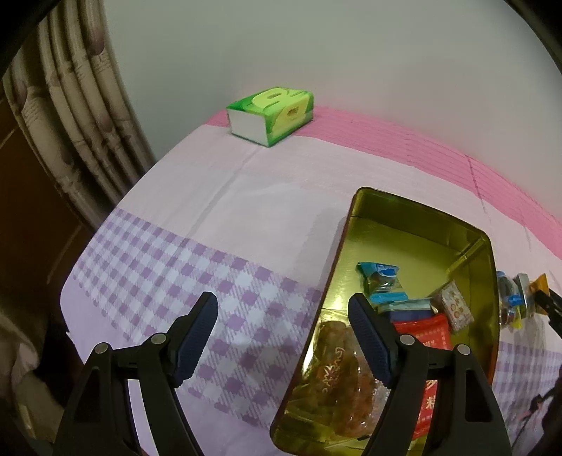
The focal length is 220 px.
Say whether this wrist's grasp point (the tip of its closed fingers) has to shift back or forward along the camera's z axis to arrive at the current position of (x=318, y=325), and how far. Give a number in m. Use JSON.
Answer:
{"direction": "forward", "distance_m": 0.030}

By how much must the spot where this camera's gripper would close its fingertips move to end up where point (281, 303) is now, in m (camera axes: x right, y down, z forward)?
(0.000, 0.024, 0.055)

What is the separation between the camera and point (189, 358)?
70 millimetres

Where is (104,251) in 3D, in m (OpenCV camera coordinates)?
(-0.250, 0.019, 0.227)

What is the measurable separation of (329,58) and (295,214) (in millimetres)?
348

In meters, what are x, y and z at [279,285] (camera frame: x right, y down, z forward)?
(-0.003, 0.044, 0.195)

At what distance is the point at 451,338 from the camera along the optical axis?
150mm

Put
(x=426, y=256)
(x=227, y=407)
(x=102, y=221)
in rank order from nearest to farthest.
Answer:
(x=227, y=407) → (x=426, y=256) → (x=102, y=221)

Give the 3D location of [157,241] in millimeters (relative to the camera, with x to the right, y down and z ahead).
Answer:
(-151, 5, 231)

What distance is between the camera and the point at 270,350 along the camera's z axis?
0.162 m

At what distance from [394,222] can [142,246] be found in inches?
11.84

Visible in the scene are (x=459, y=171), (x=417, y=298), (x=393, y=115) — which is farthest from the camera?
(x=393, y=115)

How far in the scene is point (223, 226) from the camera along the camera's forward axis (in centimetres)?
23.7

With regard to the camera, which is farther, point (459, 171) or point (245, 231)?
point (459, 171)

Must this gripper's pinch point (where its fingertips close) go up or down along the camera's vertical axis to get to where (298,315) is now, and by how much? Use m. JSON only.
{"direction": "down", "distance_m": 0.033}

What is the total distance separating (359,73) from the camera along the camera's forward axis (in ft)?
1.037

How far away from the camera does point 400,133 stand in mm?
349

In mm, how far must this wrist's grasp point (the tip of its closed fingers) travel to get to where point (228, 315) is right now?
75

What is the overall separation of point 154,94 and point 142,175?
15.55 inches

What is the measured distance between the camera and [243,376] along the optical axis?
0.489 feet

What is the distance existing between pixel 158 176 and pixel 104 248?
0.148 m

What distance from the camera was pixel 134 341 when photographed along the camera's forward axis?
0.538 feet

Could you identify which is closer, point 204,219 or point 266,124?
point 204,219

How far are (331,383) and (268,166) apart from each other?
0.272 meters

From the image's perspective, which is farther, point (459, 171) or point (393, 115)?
point (393, 115)

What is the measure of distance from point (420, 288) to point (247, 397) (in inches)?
7.61

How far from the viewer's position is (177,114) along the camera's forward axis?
57.2cm
